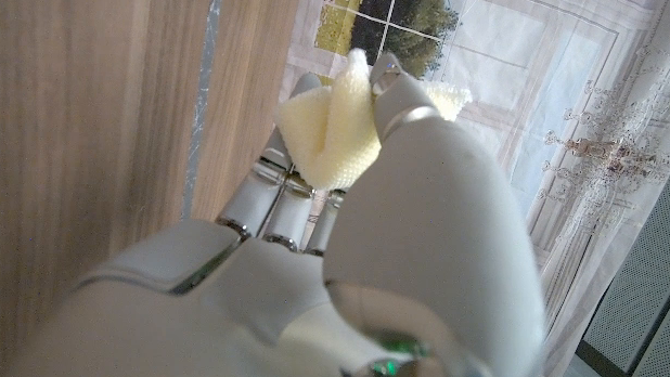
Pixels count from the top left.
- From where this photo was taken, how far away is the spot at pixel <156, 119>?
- about 18.7 centimetres
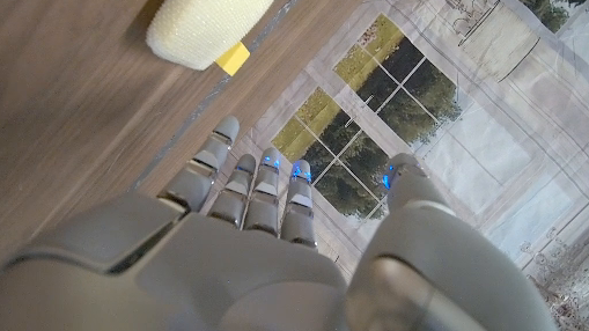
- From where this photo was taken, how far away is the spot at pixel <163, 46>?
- about 15.0 centimetres
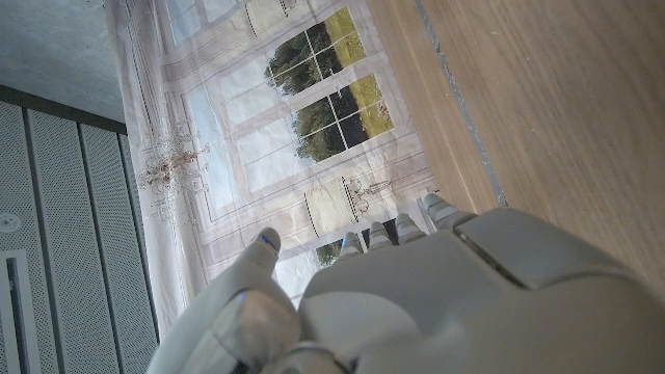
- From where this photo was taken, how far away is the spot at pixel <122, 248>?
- about 128.1 centimetres
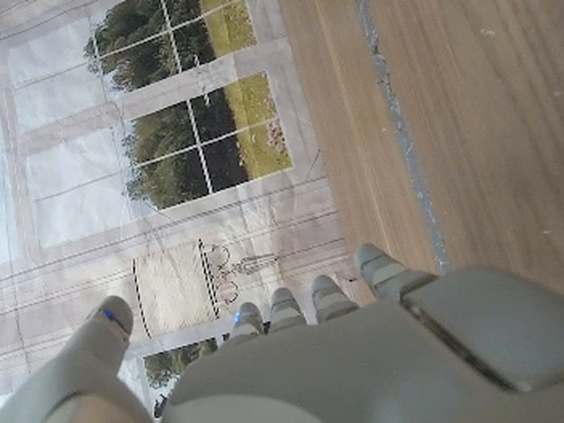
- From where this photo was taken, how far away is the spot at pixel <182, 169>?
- about 53.6 centimetres
